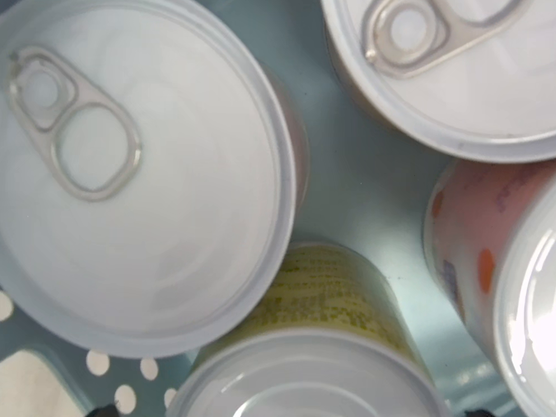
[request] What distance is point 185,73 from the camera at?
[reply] 0.076 meters
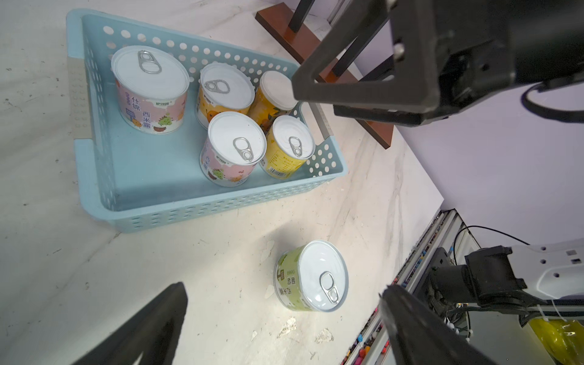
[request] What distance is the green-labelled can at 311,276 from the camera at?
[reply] 0.235 meters
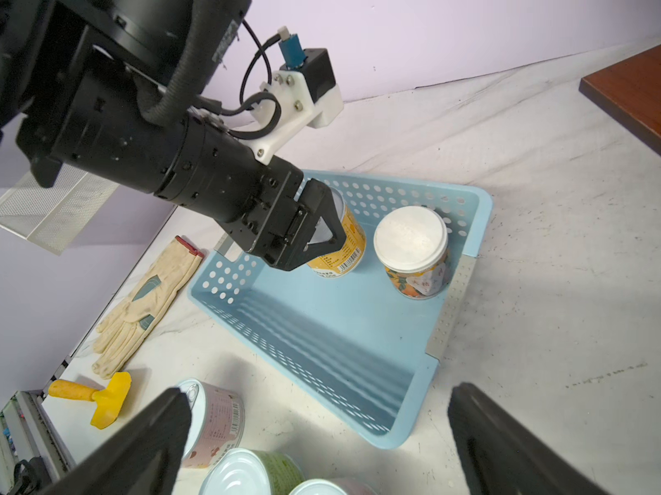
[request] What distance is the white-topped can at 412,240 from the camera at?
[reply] 0.261 meters
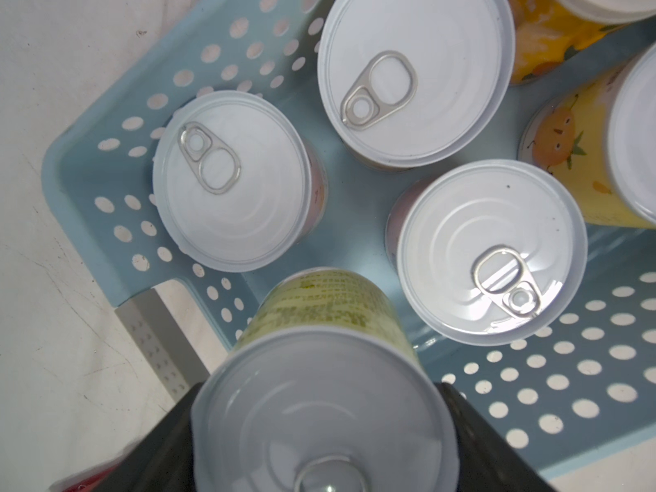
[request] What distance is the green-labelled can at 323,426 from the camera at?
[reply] 0.073 meters
